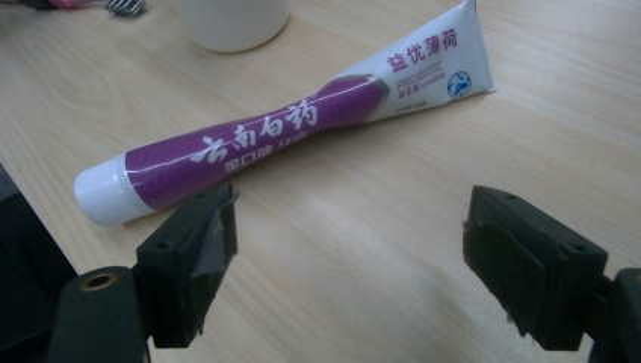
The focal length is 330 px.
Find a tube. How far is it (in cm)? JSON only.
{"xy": [287, 132], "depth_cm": 13.7}
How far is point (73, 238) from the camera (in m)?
0.151
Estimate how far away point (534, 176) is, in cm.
14.2
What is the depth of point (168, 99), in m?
0.194
